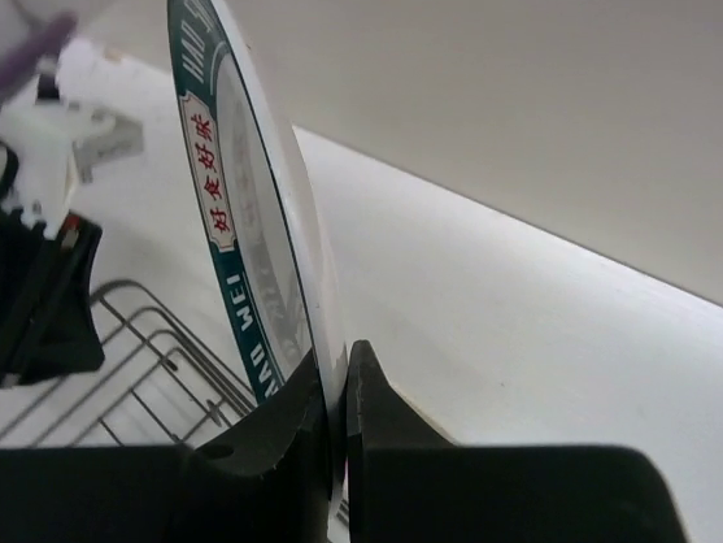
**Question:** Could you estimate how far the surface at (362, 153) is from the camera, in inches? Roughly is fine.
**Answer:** about 20 in

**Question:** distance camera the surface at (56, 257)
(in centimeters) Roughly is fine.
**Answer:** about 26 cm

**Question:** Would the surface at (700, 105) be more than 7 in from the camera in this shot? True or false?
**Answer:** true

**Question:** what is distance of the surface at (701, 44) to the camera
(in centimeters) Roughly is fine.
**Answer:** about 27 cm

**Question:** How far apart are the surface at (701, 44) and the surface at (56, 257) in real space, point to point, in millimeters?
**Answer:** about 349 mm

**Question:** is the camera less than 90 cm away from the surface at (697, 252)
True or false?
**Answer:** true

